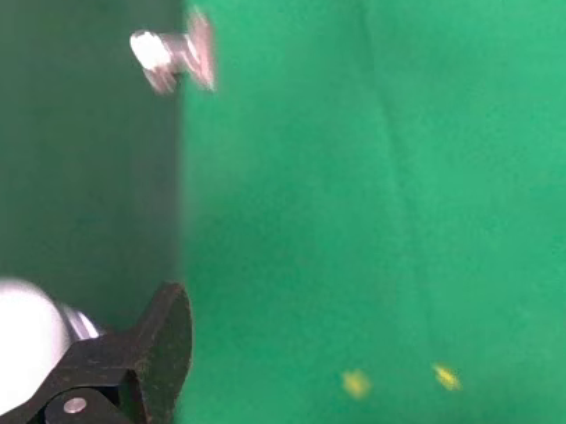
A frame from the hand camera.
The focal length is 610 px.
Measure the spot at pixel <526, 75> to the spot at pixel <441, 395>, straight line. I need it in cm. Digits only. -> 27.8
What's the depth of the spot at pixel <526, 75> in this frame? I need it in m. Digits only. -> 0.500
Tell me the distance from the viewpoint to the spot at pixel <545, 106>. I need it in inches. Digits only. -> 19.0
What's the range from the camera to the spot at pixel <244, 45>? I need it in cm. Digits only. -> 55.6
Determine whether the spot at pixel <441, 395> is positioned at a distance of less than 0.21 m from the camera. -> nope
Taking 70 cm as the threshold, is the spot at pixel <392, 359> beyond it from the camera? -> nope
